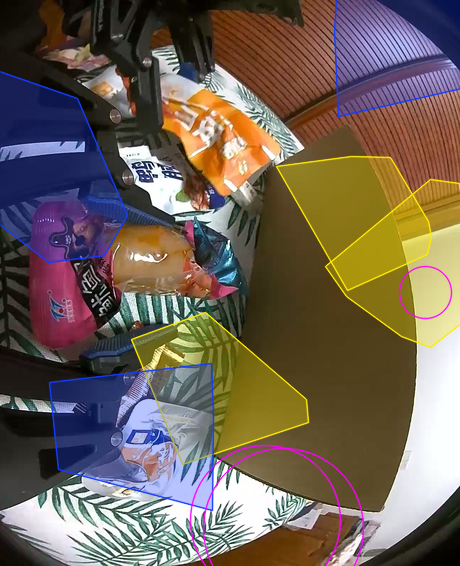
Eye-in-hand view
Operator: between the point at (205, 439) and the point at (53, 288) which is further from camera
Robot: the point at (205, 439)
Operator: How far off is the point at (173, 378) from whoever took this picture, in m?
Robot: about 0.121 m
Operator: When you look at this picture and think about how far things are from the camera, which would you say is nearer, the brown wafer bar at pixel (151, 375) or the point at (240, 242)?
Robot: the brown wafer bar at pixel (151, 375)
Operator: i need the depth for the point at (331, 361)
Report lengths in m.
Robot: about 0.097 m
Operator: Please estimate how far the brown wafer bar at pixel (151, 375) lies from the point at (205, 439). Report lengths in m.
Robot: about 0.068 m
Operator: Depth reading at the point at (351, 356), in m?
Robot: about 0.090 m
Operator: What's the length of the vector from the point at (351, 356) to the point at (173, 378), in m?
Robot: about 0.102 m
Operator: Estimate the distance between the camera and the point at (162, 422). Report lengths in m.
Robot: about 0.094 m
